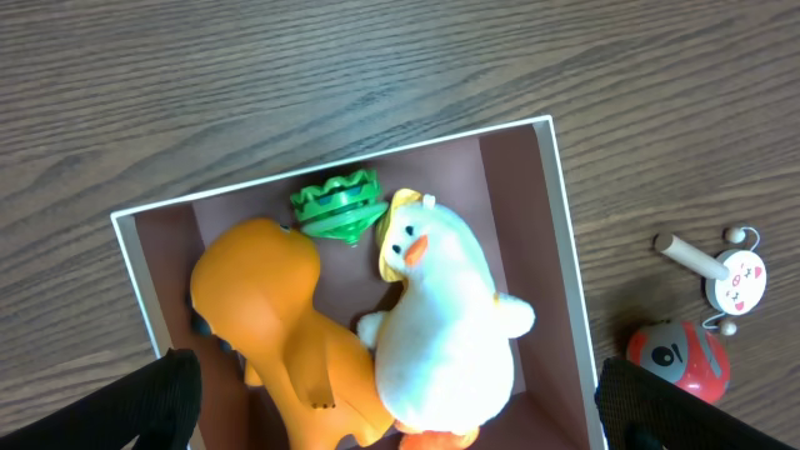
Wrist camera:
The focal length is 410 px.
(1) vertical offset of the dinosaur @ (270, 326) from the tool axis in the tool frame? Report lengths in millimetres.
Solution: 61 mm down
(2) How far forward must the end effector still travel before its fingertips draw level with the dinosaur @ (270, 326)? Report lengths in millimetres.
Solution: approx. 87 mm
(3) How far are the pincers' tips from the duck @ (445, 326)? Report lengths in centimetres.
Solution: approx. 11.3 cm
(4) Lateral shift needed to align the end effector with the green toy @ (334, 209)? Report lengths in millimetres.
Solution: 35 mm left
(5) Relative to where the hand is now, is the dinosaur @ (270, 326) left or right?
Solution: left
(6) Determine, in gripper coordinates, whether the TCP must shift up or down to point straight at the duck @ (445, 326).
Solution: down
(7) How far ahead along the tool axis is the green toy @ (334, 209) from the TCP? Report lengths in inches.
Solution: approx. 4.9 in
